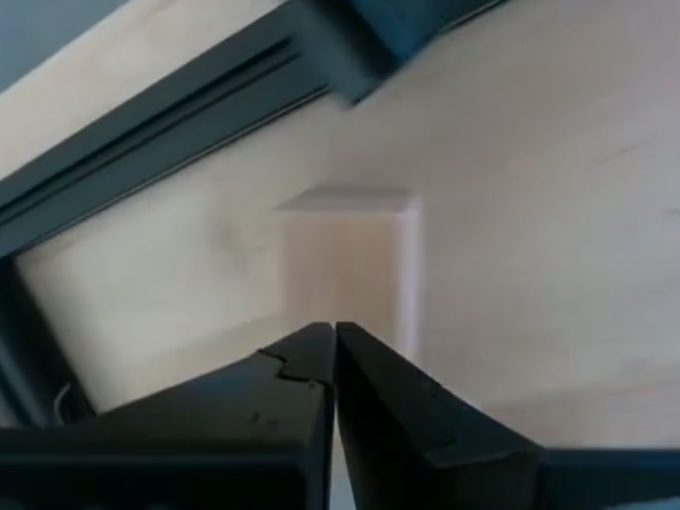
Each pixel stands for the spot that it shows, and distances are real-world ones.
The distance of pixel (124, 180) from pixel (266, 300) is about 2.1 inches.
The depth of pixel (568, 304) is 5.3 inches.
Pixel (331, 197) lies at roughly 5.4 inches from the camera.
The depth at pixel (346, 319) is 5.3 inches.
